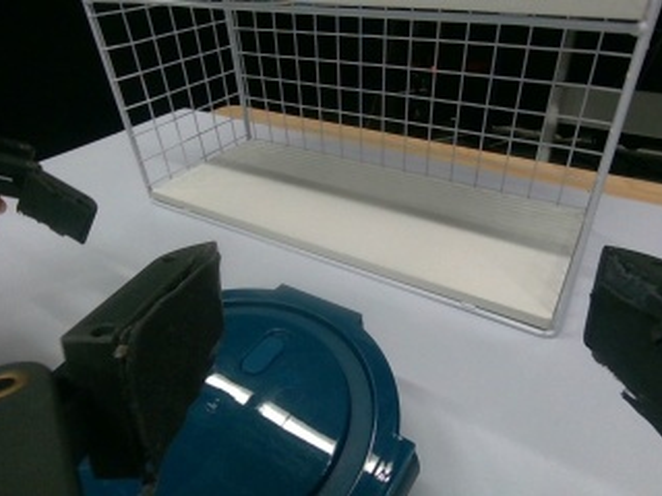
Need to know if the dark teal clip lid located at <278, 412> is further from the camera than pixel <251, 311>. no
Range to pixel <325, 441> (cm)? I'd say 17 cm.
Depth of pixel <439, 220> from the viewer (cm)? 39 cm or so.
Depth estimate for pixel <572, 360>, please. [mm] The camera is 273 mm from pixel <572, 360>.
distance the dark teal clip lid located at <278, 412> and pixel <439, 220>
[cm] ~26 cm
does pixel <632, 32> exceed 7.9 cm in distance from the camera yes
